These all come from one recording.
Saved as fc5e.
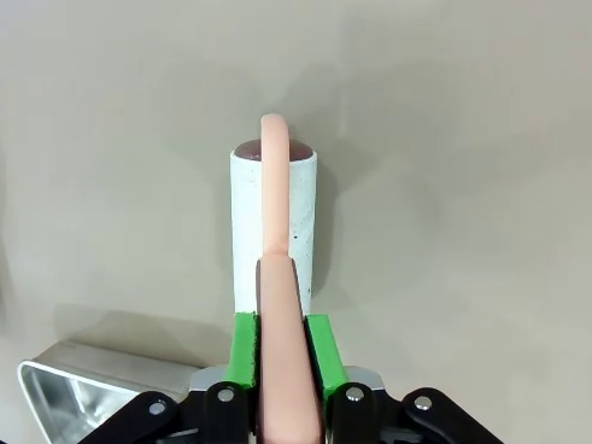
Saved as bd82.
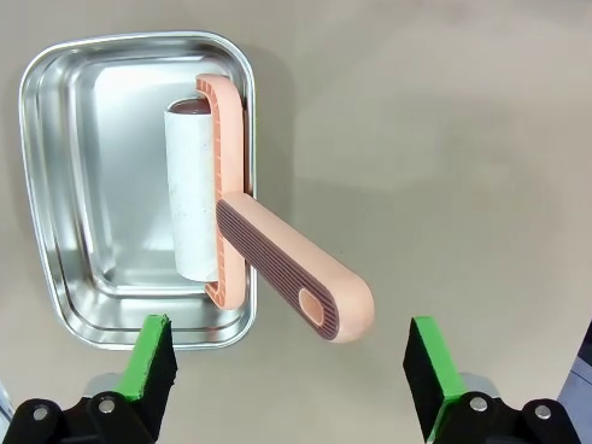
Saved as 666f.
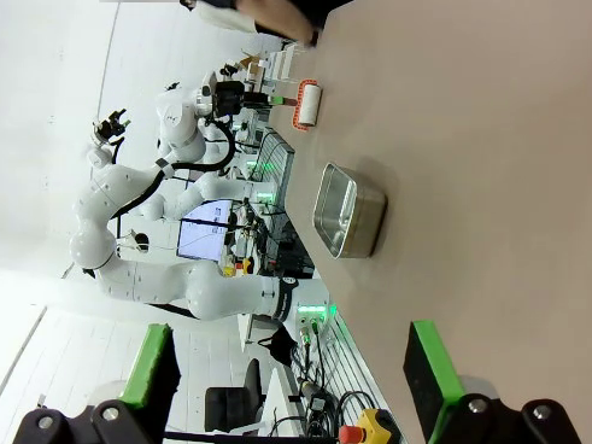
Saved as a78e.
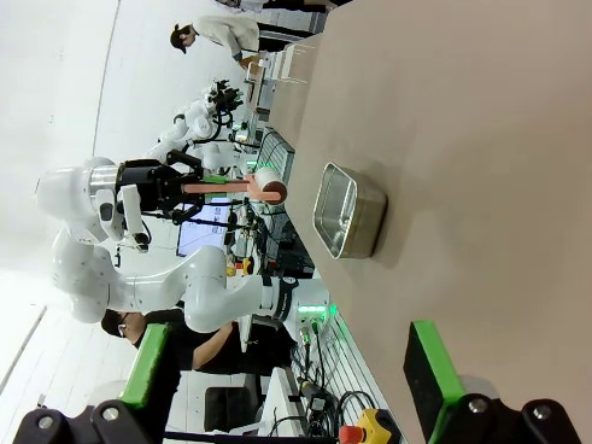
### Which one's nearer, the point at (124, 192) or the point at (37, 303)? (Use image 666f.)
The point at (124, 192)

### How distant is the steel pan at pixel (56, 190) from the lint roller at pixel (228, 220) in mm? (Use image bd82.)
122 mm

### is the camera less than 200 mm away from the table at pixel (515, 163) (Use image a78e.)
No

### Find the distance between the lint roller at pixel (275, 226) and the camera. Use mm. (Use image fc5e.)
178 mm

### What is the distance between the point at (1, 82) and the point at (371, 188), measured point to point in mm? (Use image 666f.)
3959 mm

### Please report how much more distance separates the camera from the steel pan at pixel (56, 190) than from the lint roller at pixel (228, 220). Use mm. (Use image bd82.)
35 mm

